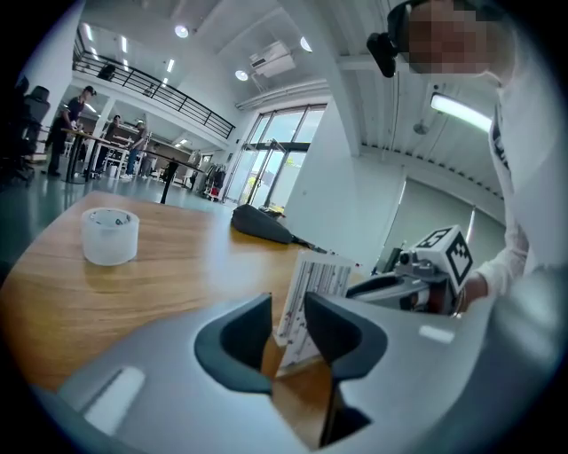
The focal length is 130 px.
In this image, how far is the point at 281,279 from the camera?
0.339m

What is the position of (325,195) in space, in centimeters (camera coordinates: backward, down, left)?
(-285.7, -69.7, -86.2)

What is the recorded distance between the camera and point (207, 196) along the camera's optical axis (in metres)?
4.363

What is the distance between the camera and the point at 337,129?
2.758 meters

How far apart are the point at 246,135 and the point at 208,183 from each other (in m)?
2.426

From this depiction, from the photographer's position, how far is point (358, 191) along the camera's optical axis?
98.39 inches

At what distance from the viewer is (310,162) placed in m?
3.101

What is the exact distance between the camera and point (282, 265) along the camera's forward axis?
0.432m

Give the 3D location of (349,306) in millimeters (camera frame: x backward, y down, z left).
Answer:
(-64, 44, -35)

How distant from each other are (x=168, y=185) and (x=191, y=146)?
5767 mm

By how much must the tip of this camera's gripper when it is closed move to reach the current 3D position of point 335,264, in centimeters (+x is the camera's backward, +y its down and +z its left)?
(-2.8, -1.2, -4.6)

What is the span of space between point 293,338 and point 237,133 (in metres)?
6.476

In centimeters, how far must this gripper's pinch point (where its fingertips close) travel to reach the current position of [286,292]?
20.5

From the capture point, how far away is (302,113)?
12.416 feet

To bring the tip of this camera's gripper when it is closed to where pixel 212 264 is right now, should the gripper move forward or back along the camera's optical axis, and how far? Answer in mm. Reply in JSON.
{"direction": "forward", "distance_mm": 163}

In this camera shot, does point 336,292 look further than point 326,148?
No

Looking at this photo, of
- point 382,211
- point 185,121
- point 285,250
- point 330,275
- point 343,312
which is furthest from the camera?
point 185,121

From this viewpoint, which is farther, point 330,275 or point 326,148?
point 326,148

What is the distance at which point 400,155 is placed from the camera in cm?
203.1

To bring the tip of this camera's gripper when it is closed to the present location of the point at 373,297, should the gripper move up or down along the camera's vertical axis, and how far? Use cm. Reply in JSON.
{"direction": "down", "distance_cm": 2.4}

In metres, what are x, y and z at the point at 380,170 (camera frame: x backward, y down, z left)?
(-2.292, -1.151, -1.917)

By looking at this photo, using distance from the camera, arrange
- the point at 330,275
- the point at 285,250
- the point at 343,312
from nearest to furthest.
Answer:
the point at 343,312
the point at 330,275
the point at 285,250

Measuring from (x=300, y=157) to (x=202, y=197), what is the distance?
3640mm

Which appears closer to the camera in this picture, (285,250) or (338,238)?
(285,250)

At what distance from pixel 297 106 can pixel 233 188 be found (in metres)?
3.776

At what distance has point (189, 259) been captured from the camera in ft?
0.822

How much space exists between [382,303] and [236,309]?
14.4cm
